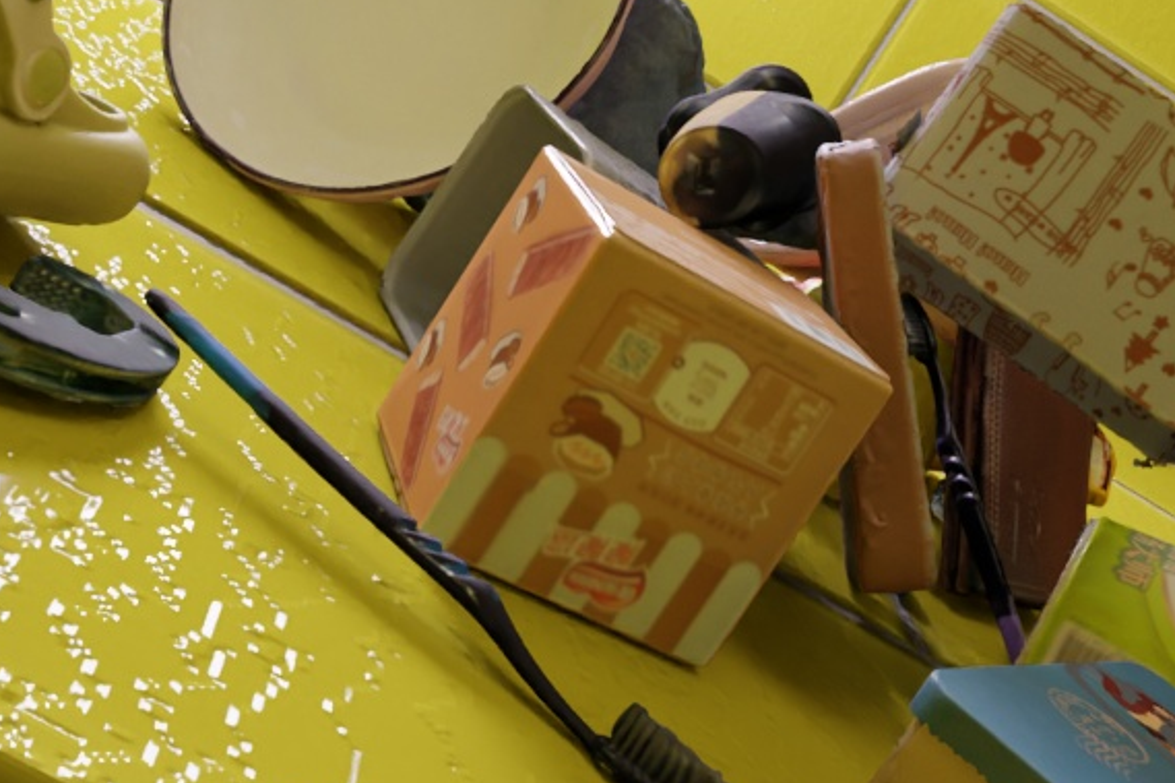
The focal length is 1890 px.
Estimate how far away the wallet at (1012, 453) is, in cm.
78.1
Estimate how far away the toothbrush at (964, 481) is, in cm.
70.3
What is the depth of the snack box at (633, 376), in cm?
51.1
